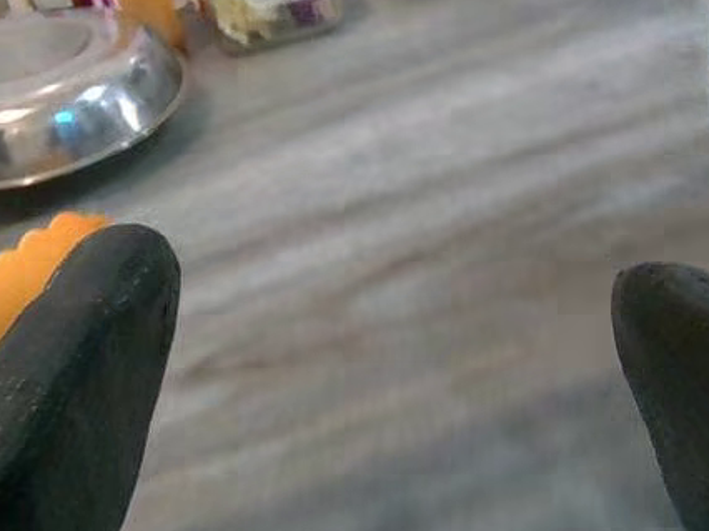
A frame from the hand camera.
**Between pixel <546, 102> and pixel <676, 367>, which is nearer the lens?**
pixel <676, 367>

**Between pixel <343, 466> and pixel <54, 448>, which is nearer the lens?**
pixel <54, 448>

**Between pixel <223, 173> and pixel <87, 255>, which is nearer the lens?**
pixel <87, 255>

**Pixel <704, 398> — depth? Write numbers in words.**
three inches

